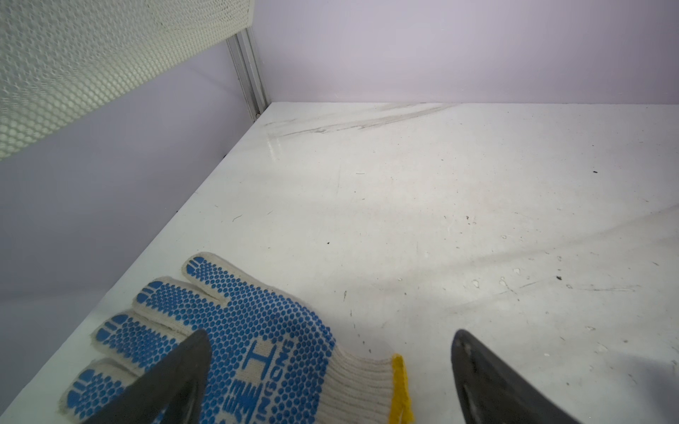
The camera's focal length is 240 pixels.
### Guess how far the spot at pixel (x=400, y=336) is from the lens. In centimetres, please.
16cm

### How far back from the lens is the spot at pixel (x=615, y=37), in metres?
0.30m

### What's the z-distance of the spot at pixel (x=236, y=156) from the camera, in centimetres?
33cm

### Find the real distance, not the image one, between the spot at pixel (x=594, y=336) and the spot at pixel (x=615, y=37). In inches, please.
14in

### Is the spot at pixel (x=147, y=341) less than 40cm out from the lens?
yes

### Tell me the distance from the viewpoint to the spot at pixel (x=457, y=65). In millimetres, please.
356mm

